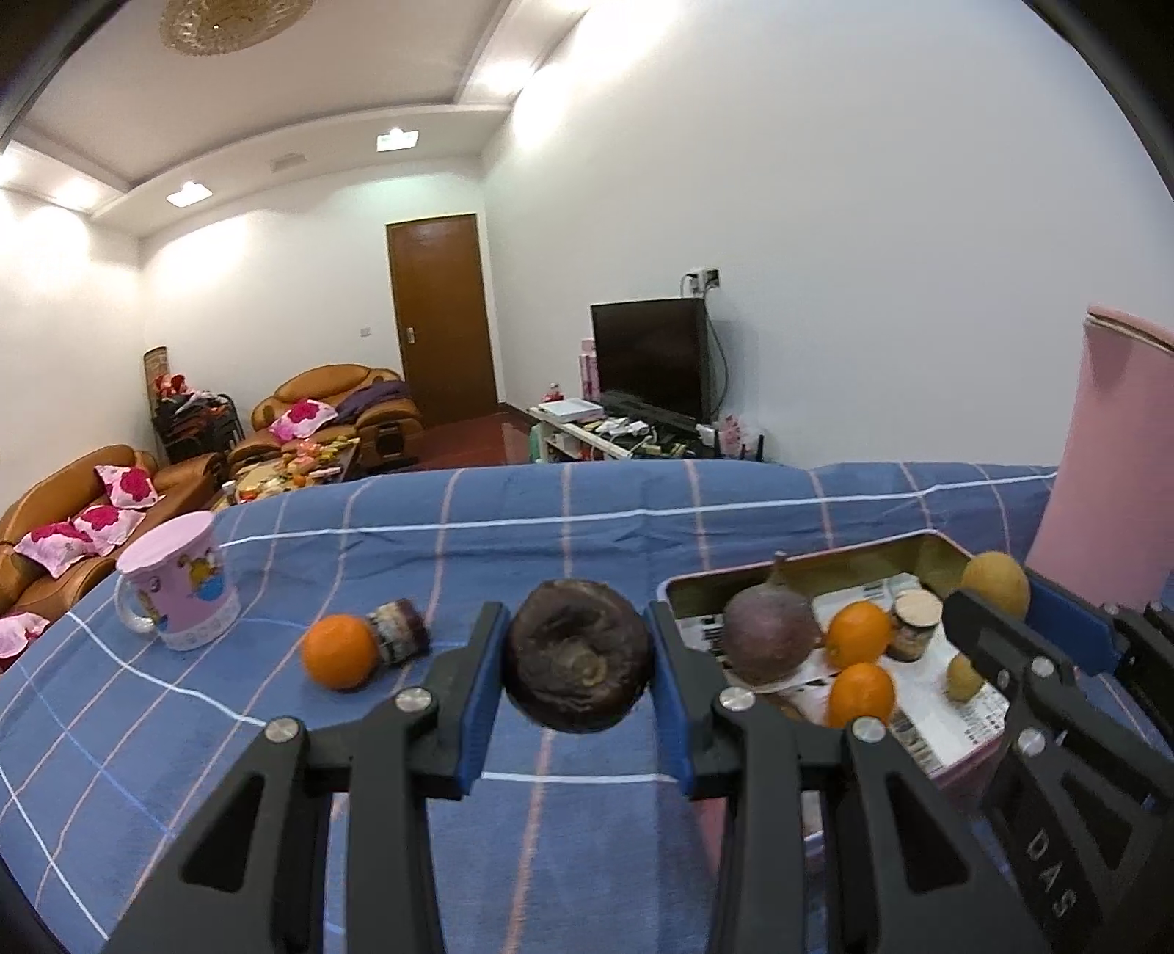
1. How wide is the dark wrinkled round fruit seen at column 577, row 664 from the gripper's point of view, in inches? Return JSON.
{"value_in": 1.4}
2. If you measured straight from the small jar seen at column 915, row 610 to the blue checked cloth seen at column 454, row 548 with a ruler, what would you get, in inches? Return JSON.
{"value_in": 11.6}
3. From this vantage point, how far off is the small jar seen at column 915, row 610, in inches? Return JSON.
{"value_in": 7.3}
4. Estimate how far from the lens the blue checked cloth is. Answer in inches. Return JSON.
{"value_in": 12.1}
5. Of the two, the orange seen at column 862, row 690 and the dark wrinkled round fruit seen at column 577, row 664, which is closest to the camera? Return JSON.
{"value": "dark wrinkled round fruit"}
